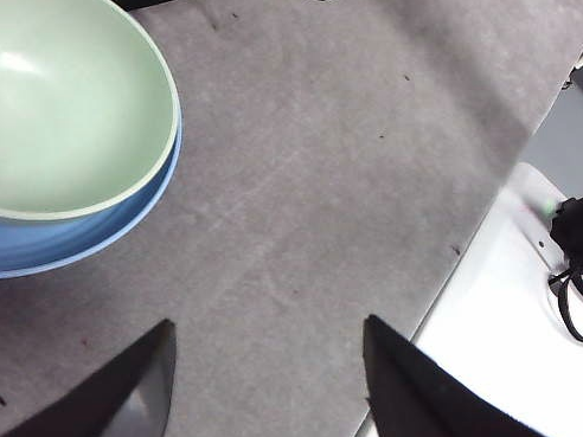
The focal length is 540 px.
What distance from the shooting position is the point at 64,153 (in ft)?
0.945

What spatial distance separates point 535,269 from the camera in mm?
458

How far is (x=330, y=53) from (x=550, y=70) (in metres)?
0.308

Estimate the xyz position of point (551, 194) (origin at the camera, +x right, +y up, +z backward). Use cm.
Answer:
(24.1, 2.2, -51.1)

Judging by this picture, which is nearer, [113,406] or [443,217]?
[113,406]

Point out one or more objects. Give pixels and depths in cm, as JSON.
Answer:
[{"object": "bowl", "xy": [15, 85], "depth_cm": 28.4}]

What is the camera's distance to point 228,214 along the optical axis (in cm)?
33.5

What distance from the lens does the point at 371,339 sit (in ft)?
0.366

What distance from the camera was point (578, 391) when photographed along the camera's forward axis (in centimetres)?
42.6

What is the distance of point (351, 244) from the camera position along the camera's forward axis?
37.4cm

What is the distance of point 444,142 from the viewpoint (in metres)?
0.468

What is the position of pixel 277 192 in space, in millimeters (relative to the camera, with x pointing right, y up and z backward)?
(-9, 18, -360)

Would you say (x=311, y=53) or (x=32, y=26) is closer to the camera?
(x=32, y=26)

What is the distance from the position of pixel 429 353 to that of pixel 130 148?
0.776ft

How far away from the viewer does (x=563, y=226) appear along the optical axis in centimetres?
48.0

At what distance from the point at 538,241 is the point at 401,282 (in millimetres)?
165

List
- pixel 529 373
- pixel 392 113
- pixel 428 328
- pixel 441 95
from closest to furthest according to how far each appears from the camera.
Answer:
pixel 428 328 → pixel 529 373 → pixel 392 113 → pixel 441 95

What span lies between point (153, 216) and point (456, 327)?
227 mm
